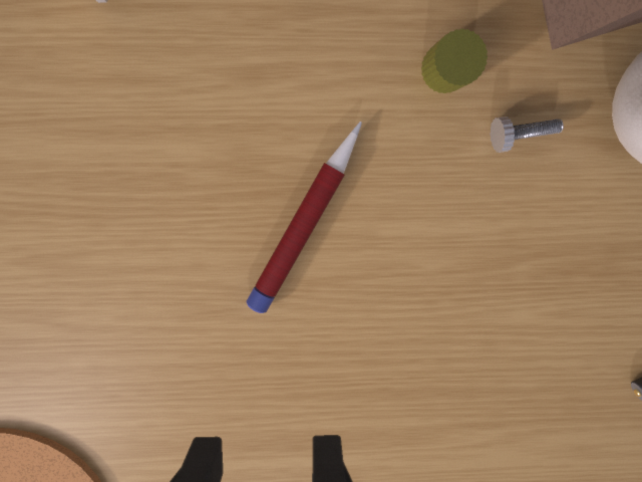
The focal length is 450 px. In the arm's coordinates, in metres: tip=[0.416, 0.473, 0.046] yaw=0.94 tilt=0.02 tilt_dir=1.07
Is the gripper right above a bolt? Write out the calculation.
Bolt: at (518, 132)
Spot straight below the gripper: (285, 301)
Gap right in the picture ≈ 0.097 m
Gap up in the picture ≈ 0.074 m
Picture right, in the arm's axes = (cos(yaw), sin(yaw)) = (cos(0.94), sin(0.94)) = (0.590, 0.808)
Picture up, in the arm's axes = (-sin(yaw), cos(yaw)) = (-0.808, 0.590)
Move = gap right × picture right + gap up × picture up = 0.097 × (0.590, 0.808) + 0.074 × (-0.808, 0.590) = (-0.003, 0.122) m
New position = tip + move = (0.416, 0.473) + (-0.003, 0.122) = (0.413, 0.595) m
Length of the move = √((-0.003)² + 0.122²) = 0.122 m
Lined up (within 0.02 m)? 0.122 ≥ 0.02, so no
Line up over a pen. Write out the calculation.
Pen: at (301, 226)
Spot straight below the gripper: (285, 301)
Gap right in the picture ≈ 0.008 m
Gap up in the picture ≈ 0.035 m
Picture right, in the arm's axes = (cos(yaw), sin(yaw)) = (cos(0.94), sin(0.94)) = (0.590, 0.808)
Picture up, in the arm's axes = (-sin(yaw), cos(yaw)) = (-0.808, 0.590)
Move = gap right × picture right + gap up × picture up = 0.008 × (0.590, 0.808) + 0.035 × (-0.808, 0.590) = (-0.024, 0.027) m
New position = tip + move = (0.416, 0.473) + (-0.024, 0.027) = (0.392, 0.500) m
Length of the move = √((-0.024)² + 0.027²) = 0.036 m
Already lined up (within 0.02 m)? 0.036 ≥ 0.02, so no
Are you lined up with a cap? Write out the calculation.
Cap: at (454, 61)
Spot straight below the gripper: (285, 301)
Gap right in the picture ≈ 0.066 m
Gap up in the picture ≈ 0.099 m
Picture right, in the arm's axes = (cos(yaw), sin(yaw)) = (cos(0.94), sin(0.94)) = (0.590, 0.808)
Picture up, in the arm's axes = (-sin(yaw), cos(yaw)) = (-0.808, 0.590)
Move = gap right × picture right + gap up × picture up = 0.066 × (0.590, 0.808) + 0.099 × (-0.808, 0.590) = (-0.041, 0.112) m
New position = tip + move = (0.416, 0.473) + (-0.041, 0.112) = (0.375, 0.585) m
Length of the move = √((-0.041)² + 0.112²) = 0.119 m
Lined up (within 0.02 m)? 0.119 ≥ 0.02, so no
